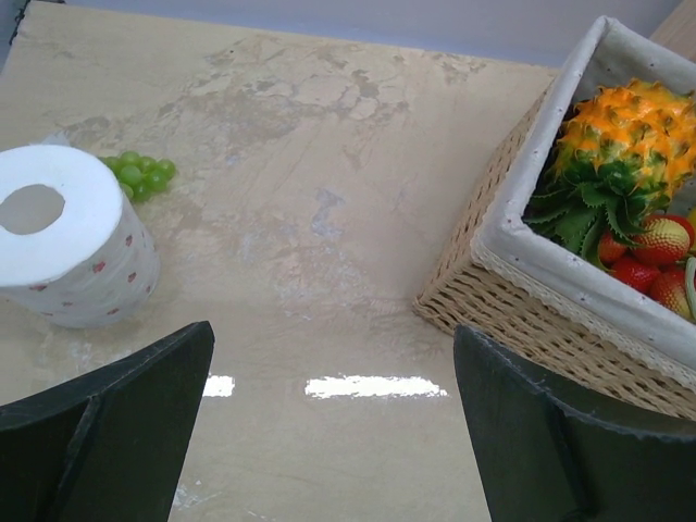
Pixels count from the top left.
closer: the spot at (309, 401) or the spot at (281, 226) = spot at (309, 401)
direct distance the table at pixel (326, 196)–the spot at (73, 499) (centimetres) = 39.8
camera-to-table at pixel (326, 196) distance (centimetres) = 45.5
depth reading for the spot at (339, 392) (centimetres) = 37.7
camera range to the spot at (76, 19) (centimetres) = 49.3
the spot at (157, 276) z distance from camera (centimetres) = 38.5
